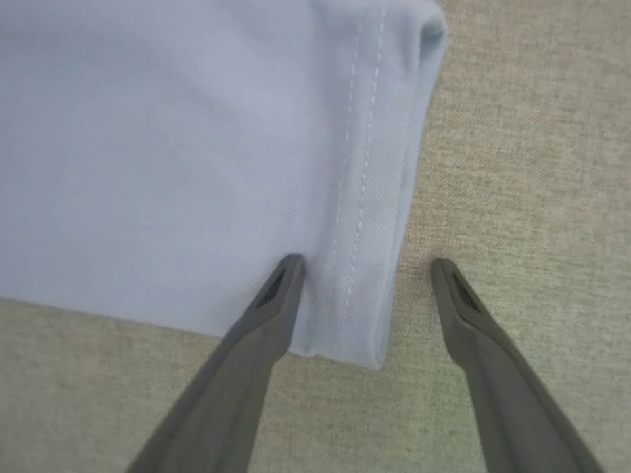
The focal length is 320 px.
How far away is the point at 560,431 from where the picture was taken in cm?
5.0

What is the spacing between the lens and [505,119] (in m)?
0.090

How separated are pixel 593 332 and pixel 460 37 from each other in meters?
0.099

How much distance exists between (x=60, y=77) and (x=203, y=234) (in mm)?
65

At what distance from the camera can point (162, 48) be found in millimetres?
98

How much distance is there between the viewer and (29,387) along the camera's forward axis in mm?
121

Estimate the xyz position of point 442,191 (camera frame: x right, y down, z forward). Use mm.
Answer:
(38, -14, 93)

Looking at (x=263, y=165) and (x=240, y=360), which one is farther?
(x=263, y=165)

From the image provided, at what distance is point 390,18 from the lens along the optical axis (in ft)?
0.269

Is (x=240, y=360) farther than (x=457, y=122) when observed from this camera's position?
No

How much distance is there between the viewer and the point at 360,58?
0.284ft

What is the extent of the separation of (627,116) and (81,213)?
17.2cm

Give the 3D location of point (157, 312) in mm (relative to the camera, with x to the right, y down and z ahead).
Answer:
(-50, 24, 110)

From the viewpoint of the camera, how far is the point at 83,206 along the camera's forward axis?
0.360 ft

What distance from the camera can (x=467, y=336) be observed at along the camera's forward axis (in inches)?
2.88

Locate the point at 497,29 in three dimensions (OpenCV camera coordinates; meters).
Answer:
(0.054, -0.062, 0.090)

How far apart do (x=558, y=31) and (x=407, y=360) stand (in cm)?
11.1

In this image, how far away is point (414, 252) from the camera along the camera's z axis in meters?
0.095

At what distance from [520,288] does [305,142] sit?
0.255 feet

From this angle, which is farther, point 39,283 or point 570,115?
point 39,283

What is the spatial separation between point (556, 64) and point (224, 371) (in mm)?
121

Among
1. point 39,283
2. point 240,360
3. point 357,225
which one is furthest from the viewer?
point 39,283

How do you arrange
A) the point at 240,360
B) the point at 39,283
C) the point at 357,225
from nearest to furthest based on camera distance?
1. the point at 240,360
2. the point at 357,225
3. the point at 39,283
